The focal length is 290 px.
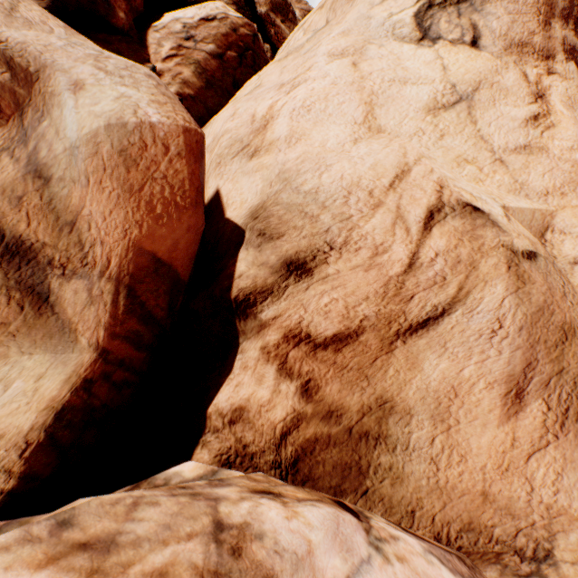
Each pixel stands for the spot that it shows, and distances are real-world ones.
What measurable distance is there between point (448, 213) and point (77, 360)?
15.3 ft

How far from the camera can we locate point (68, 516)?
1960mm

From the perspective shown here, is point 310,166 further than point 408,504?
Yes

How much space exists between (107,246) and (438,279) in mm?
3825

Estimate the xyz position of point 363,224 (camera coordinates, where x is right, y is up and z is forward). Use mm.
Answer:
(983, 850, 3806)

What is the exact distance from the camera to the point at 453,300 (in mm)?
3464

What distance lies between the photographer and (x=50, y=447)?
2878 millimetres

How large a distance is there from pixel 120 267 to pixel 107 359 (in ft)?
3.32

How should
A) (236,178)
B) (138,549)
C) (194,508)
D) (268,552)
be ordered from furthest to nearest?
(236,178) > (194,508) > (268,552) > (138,549)

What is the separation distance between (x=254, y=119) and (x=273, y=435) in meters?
5.06

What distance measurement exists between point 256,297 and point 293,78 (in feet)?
14.7

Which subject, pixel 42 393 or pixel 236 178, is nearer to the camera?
pixel 42 393

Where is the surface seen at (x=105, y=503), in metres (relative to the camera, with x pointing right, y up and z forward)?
(-1.36, -1.59, 2.14)

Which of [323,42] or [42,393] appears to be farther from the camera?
[323,42]

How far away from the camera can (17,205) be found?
130 inches

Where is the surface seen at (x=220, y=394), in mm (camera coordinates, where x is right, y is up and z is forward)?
(-893, -1382, 3793)

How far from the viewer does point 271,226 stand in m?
3.97

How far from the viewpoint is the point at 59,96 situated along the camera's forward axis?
326cm

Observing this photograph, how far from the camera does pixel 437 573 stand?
8.30 feet

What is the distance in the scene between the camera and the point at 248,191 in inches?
184

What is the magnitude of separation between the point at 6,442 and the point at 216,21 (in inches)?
358

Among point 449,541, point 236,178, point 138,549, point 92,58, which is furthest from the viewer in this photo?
point 236,178

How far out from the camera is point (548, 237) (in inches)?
174
